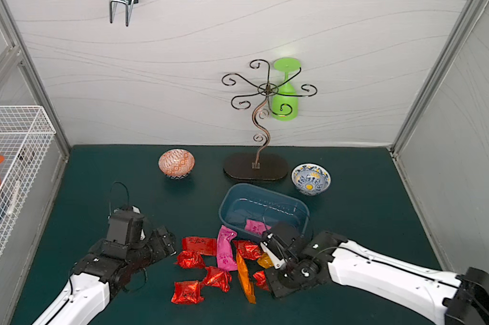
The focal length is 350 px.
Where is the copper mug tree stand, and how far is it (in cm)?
(255, 166), 117.1 cm
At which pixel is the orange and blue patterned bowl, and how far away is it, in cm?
(176, 163), 117.7 cm
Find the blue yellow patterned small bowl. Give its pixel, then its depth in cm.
(314, 179), 113.5 cm
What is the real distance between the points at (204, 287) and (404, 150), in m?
0.88
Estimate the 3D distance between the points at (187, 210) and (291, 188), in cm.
34.1
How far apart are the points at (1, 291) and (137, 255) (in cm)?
46.8
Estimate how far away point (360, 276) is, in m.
0.54
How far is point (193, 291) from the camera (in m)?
0.88
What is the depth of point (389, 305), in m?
0.53
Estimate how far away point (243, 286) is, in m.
0.87
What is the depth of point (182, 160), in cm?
117.7
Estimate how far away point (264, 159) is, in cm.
115.1
